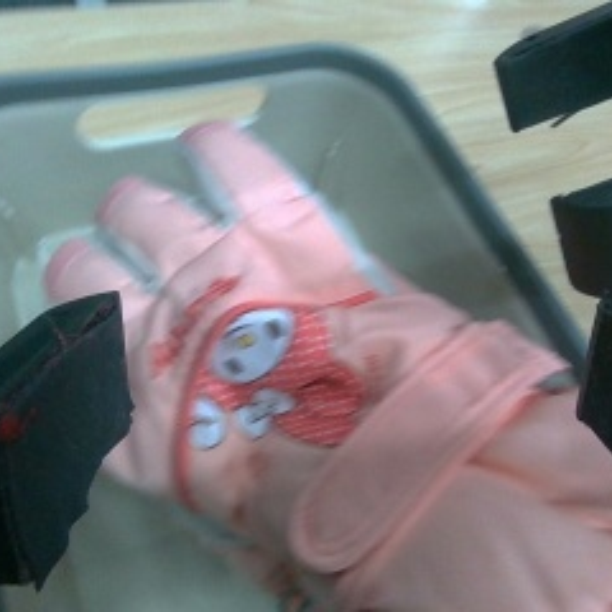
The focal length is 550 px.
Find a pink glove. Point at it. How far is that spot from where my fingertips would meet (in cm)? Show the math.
Where the fingertips would meet: pixel (353, 338), depth ≈ 11.2 cm
Pink glove: pixel (350, 427), depth ≈ 13.3 cm
Forward = object depth - fingertip depth = 13.3 - 11.2 = 2.1 cm
Right of the fingertips ≈ 0.1 cm
Down from the fingertips ≈ 2.3 cm
Total distance = √(forward² + right² + down²) = √(2.1² + 0.1² + 2.3²) = 3.1 cm
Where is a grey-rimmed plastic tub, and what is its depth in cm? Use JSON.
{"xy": [8, 172], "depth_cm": 22.2}
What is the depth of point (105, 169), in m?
0.249
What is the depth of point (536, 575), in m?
0.106
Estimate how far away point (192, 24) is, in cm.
37.3
